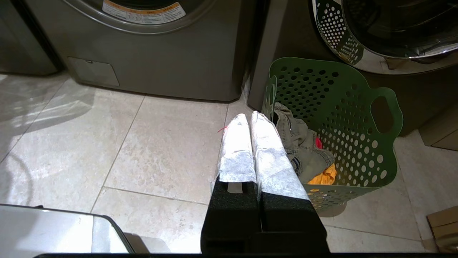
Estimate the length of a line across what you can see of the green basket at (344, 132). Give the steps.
Physical size ≈ 39.4 cm
Edges: (304, 59), (375, 189)
Size in the image = √((375 - 304)² + (189 - 59)²) = 148 px
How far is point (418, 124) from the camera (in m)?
0.863
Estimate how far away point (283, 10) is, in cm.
59.8
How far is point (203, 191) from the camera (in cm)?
75.5
